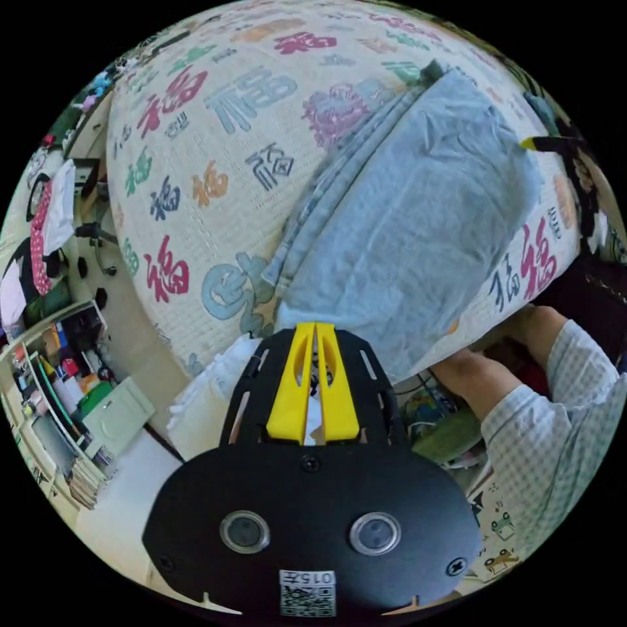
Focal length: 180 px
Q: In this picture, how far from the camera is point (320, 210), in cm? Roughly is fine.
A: around 20 centimeters
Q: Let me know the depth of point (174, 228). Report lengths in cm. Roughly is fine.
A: around 26 centimeters
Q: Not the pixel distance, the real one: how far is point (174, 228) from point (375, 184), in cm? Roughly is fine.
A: around 35 centimeters
